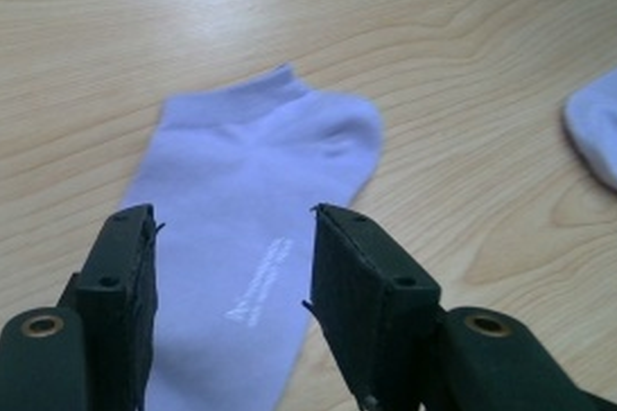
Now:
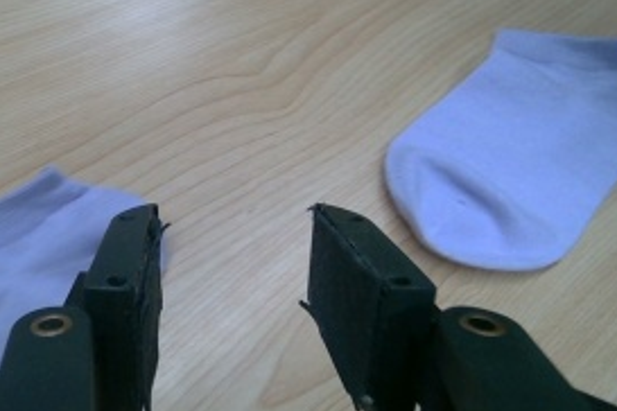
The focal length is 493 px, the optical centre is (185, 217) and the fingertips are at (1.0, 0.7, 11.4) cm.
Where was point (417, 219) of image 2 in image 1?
[601, 159]
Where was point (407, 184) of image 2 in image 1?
[592, 129]
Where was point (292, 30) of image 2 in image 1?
out of view
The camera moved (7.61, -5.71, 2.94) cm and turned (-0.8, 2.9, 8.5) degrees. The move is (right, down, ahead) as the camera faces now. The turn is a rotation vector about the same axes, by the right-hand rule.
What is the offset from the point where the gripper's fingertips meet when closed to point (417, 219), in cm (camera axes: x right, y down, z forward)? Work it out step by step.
In image 1: (601, 159)
Lens distortion: small
With the camera's turn undone = (601, 159) rotated by (0.8, -2.9, -8.5) degrees = (548, 98)
Shift in x = 548 - 417 = 131 px
Pixels from centre = 548 - 185 = 363 px
Depth = (focal length × move right - pixels from centre × move ahead) / shift = (493 × 7.61 - 363 × 2.94) / 131 = (3751.73 - 1067.22) / 131 = 2684.51 / 131 = 20.5 cm
Right of the camera = (x - centre x) × depth / focal length = (417 - 185) × 20.5 / 493 = 9.6 cm
Down from the camera = (y - centre y) × depth / focal length = (219 - 217) × 20.5 / 493 = 0.1 cm
From the fingertips = (right, down, depth) - fingertips = (9.6, 0.1, 20.5) - (1.0, 0.7, 11.4) = (8.6, -0.6, 9.1) cm
Is that point where the fingertips would close? no
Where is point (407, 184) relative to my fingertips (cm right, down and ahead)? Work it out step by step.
In image 1: (592, 129)
Lens distortion: small
With the camera's turn undone = (592, 129) rotated by (0.8, -2.9, -8.5) degrees = (536, 70)
Shift in x = 536 - 407 = 129 px
Pixels from centre = 536 - 185 = 351 px
Depth = (focal length × move right - pixels from centre × move ahead) / shift = (493 × 7.61 - 351 × 2.94) / 129 = (3751.73 - 1031.94) / 129 = 2719.79 / 129 = 21.1 cm
Right of the camera = (x - centre x) × depth / focal length = (407 - 185) × 21.1 / 493 = 9.5 cm
Down from the camera = (y - centre y) × depth / focal length = (184 - 217) × 21.1 / 493 = -1.4 cm
From the fingertips = (right, down, depth) - fingertips = (9.5, -1.4, 21.1) - (1.0, 0.7, 11.4) = (8.5, -2.1, 9.7) cm
Is that point where the fingertips would close? no
